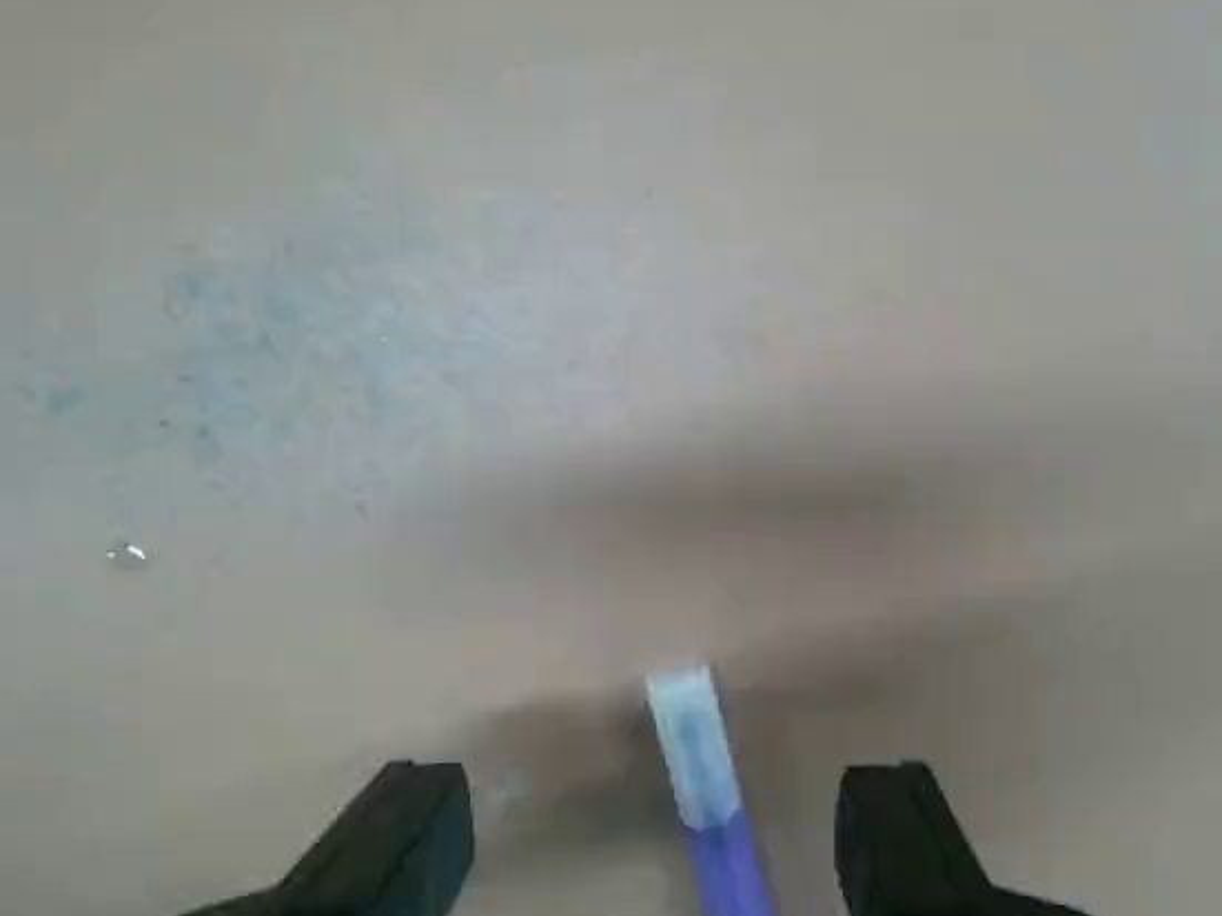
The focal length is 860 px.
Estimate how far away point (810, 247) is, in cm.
19.4
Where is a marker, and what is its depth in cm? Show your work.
Location: (728, 872)
Edge pixels: (692, 865), (756, 848)
Apparent span = √((756 − 692)² + (865 − 848)²) = 66 px
Actual span ≈ 1.6 cm
Distance from the camera = focal length × actual span / apparent span = 860 × 1.6 / 66 = 20.8 cm
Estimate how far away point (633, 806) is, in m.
0.21
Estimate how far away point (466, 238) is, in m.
0.19
